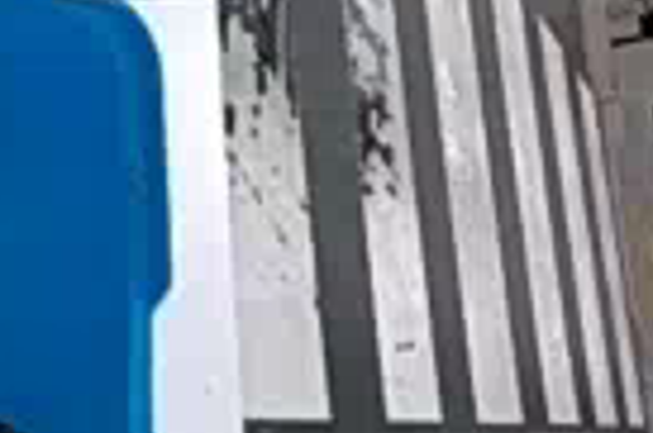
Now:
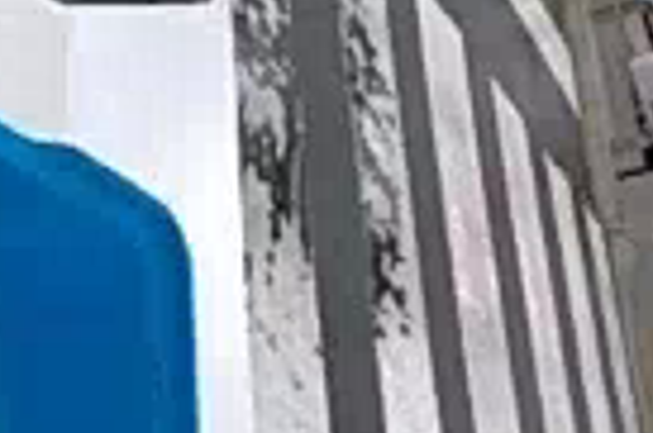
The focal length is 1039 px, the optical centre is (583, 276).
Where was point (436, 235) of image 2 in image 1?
[425, 97]
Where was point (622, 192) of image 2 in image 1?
[615, 60]
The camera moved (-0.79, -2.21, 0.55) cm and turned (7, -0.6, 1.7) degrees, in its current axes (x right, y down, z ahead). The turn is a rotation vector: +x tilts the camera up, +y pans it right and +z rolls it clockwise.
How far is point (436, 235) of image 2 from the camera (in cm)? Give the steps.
Match in image 1: (425, 97)
Lens distortion: small
Corrected for the turn = (425, 97) rotated by (-7, 0.6, -1.7) degrees = (435, 230)
Shift in y = 230 - 235 = -5 px, too small to triangulate
Depth by eye ≈ 354.9 cm
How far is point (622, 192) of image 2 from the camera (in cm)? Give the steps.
Match in image 1: (615, 60)
Lens distortion: small
Corrected for the turn = (615, 60) rotated by (-7, 0.6, -1.7) degrees = (621, 189)
Shift in y = 189 - 192 = -3 px, too small to triangulate
Depth by eye ≈ 744.3 cm
